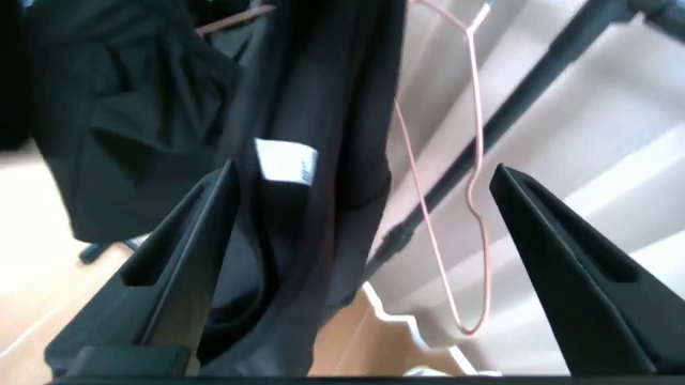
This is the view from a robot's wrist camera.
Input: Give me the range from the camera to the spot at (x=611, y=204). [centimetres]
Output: about 53.3 cm
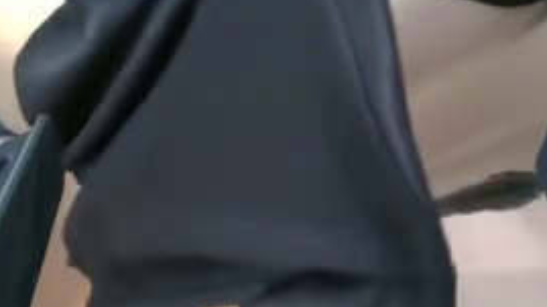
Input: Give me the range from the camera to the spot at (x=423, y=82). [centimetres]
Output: about 114.6 cm
